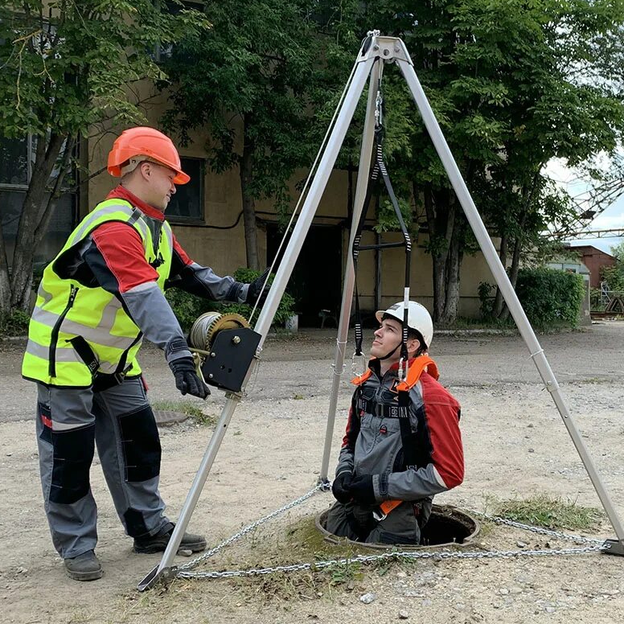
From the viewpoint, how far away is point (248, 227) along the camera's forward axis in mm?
17961

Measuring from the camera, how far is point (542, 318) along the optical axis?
2208 centimetres

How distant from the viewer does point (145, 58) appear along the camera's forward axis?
42.4 ft

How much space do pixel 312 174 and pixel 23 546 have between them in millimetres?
2459

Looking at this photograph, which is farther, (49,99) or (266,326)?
(49,99)

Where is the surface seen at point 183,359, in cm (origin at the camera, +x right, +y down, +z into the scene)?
(-50, 19, 318)

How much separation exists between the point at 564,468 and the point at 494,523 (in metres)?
1.81

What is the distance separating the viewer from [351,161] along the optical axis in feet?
49.0

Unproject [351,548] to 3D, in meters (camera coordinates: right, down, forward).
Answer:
(0.19, 1.14, 3.91)

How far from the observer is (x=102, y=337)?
3.67 meters

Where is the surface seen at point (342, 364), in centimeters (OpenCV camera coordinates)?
(18, 31, 471)

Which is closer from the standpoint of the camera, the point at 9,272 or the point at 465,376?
the point at 465,376

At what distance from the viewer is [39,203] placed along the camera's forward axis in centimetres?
1451

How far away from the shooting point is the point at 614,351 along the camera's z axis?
52.0 ft

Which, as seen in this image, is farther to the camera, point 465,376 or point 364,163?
point 465,376

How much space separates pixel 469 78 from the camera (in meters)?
15.6

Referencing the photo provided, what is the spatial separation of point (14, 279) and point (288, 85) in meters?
6.61

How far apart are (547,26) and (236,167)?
24.6 ft

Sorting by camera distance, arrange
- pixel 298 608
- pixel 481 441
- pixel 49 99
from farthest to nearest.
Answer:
pixel 49 99 → pixel 481 441 → pixel 298 608

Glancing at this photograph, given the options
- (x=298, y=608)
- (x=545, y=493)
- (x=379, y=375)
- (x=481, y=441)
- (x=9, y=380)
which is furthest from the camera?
(x=9, y=380)

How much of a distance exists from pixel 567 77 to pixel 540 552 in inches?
624

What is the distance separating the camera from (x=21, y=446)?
6.60 metres

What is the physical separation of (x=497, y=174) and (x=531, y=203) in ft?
5.51
